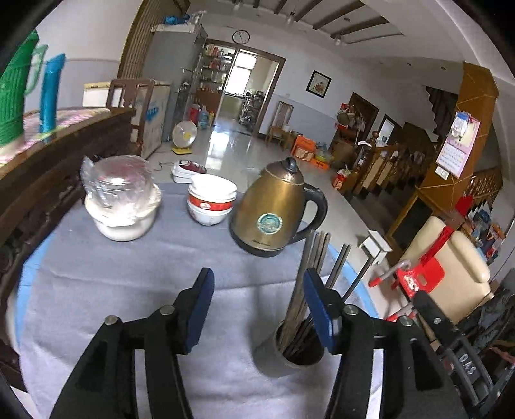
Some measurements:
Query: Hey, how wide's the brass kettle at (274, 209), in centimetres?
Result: I'd say 22.0cm.
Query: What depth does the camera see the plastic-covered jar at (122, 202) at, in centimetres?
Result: Maybe 30.8cm.
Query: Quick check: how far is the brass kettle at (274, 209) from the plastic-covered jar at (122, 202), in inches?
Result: It comes to 12.2in.
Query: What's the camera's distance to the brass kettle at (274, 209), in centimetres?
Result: Somewhere near 42.0cm.
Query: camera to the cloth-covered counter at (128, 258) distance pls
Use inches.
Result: The camera is 13.6in from the cloth-covered counter at (128, 258).
